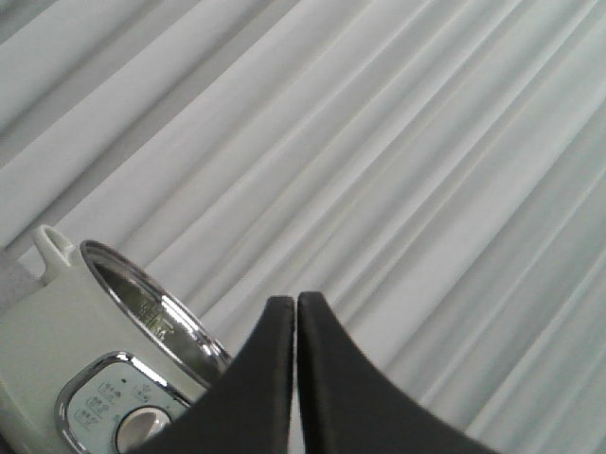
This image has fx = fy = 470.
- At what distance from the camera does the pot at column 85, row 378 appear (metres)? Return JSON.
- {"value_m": 0.345}
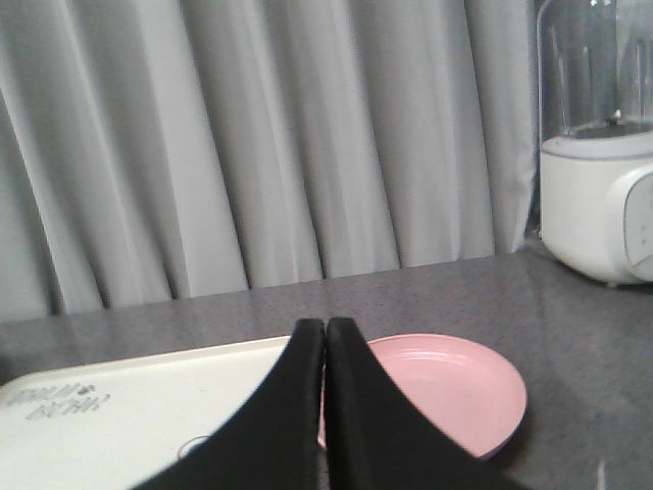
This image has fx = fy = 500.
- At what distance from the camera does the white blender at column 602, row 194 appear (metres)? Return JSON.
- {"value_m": 0.606}
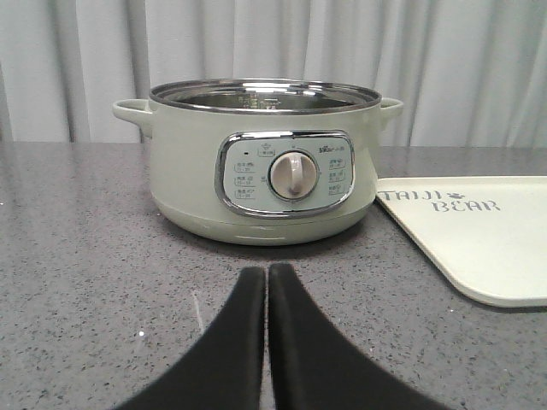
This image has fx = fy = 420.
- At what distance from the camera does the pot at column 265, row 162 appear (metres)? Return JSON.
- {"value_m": 0.341}
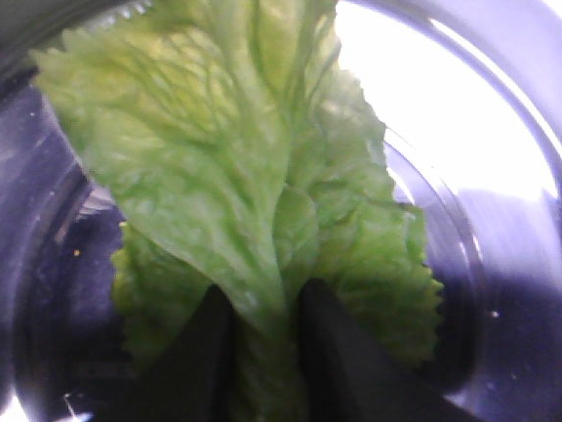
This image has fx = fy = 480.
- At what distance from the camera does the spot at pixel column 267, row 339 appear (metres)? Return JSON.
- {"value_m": 0.102}
